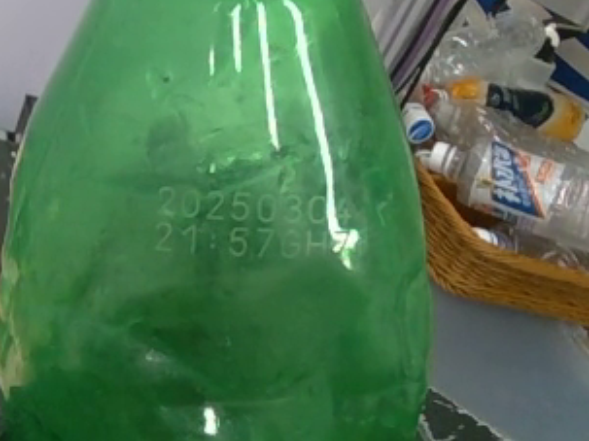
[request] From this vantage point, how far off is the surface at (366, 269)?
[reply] It's roughly 8.6 cm from the lens.
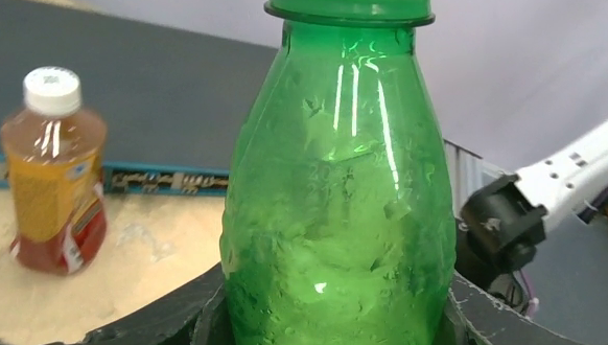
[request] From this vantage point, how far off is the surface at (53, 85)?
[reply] It's roughly 31.8 cm from the lens.
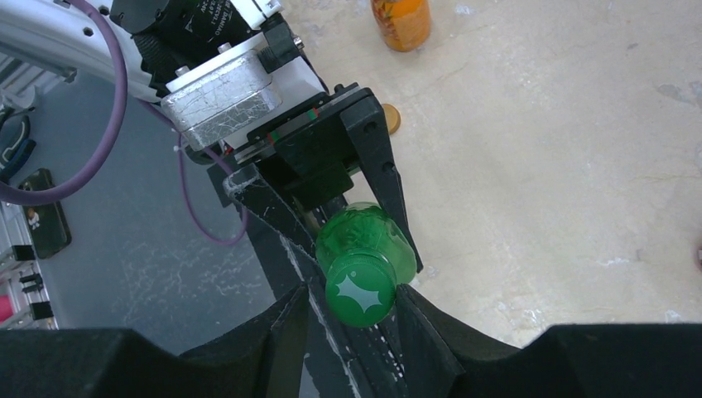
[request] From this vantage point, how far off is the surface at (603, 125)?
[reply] It's roughly 39.6 cm from the lens.
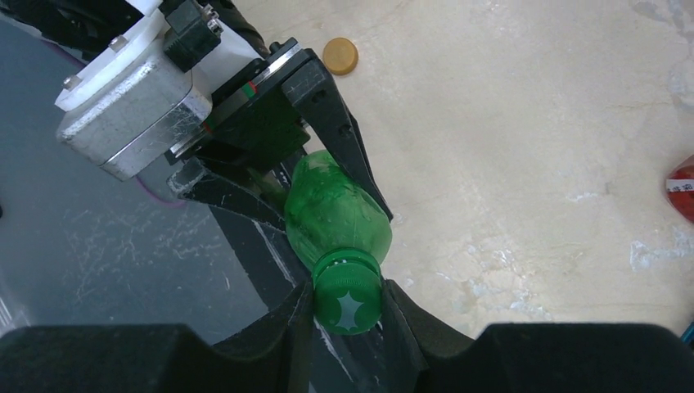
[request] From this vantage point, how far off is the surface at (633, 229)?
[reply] It's roughly 36.3 cm from the lens.
